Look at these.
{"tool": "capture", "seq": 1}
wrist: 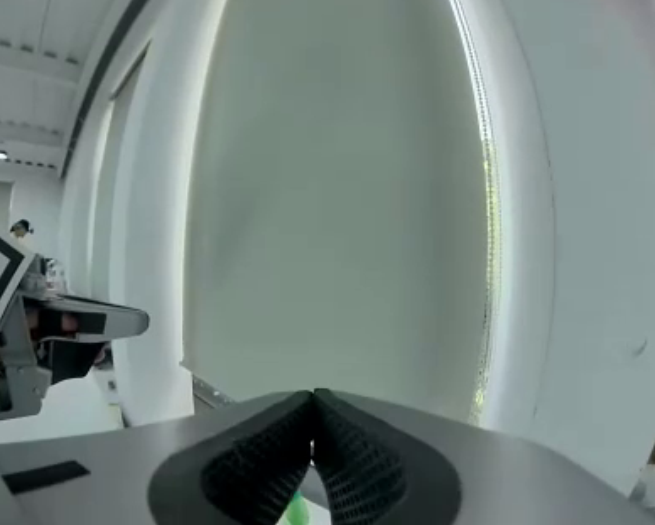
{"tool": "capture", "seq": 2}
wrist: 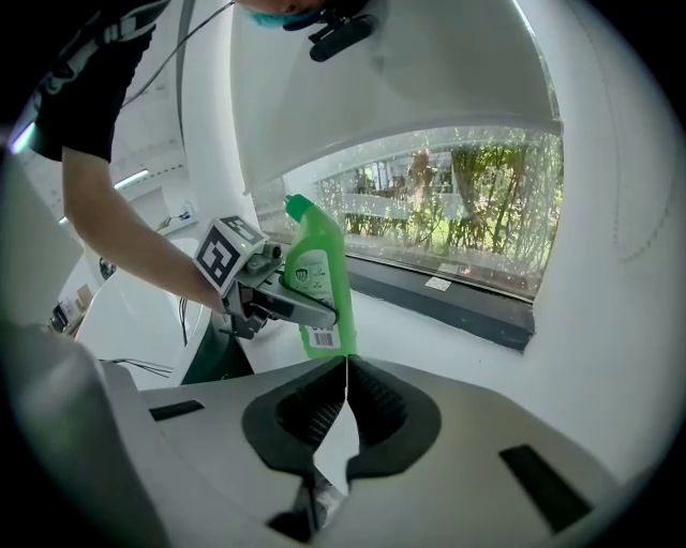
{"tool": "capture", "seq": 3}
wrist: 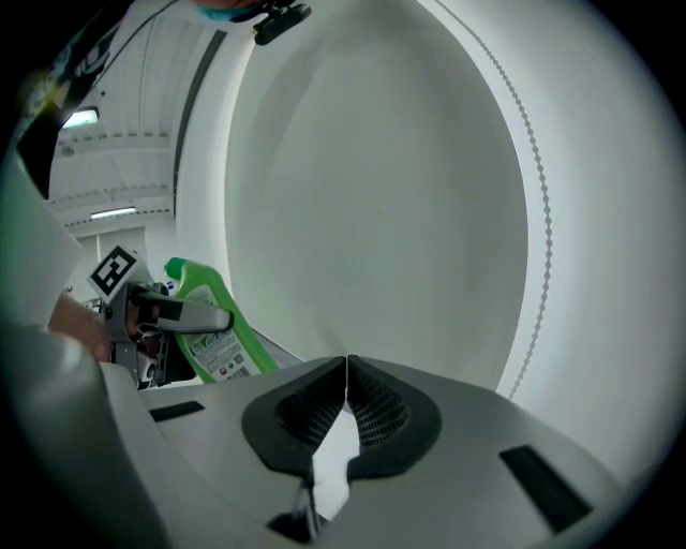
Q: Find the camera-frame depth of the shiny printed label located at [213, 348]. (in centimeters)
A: 14.2
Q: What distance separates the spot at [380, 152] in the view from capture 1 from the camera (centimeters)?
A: 39.4
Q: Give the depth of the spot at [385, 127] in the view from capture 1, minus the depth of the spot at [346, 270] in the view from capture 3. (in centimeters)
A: 15.1
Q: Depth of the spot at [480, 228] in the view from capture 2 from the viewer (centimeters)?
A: 22.6
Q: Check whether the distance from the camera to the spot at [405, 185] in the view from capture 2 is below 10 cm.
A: No.
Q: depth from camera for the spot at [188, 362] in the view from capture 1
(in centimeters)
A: 71.3
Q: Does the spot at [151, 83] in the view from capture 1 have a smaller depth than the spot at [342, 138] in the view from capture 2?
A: No.
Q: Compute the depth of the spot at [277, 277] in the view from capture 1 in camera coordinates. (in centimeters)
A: 50.7
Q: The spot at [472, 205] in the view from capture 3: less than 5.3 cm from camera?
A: No.
